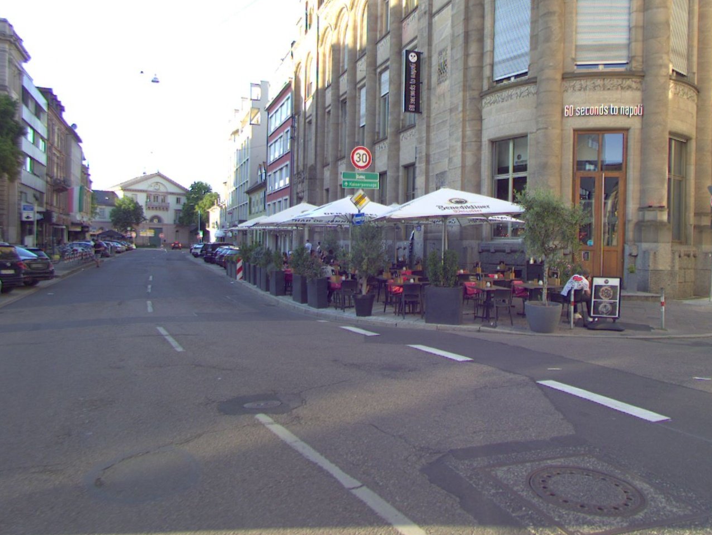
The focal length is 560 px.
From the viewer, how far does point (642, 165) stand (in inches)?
700

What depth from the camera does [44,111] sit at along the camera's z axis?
203ft

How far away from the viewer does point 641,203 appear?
17.9 meters

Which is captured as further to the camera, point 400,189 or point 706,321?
point 400,189

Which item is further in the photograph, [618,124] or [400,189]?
[400,189]

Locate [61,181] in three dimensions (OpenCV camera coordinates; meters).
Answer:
(-35.20, -9.86, 66.21)

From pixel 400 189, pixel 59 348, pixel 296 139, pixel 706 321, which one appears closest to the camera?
pixel 59 348

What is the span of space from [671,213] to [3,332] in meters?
18.5

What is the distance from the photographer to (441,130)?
22.9 meters

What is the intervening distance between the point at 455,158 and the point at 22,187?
47.4 metres

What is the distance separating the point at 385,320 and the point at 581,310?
4.80 m

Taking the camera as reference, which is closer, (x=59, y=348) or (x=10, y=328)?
(x=59, y=348)

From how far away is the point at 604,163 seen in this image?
19.6 m

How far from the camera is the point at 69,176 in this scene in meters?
74.7

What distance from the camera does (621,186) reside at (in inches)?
705

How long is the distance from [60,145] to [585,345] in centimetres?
7822

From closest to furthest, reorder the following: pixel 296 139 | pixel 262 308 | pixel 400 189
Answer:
pixel 262 308, pixel 400 189, pixel 296 139

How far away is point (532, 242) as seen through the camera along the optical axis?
1151 cm

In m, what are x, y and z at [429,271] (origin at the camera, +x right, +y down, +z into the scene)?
(1.61, 0.08, 12.15)

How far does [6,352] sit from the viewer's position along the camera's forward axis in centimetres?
858

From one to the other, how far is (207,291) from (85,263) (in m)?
19.0

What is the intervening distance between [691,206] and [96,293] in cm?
2077

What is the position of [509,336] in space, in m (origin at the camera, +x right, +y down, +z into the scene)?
(2.76, 1.20, 10.03)
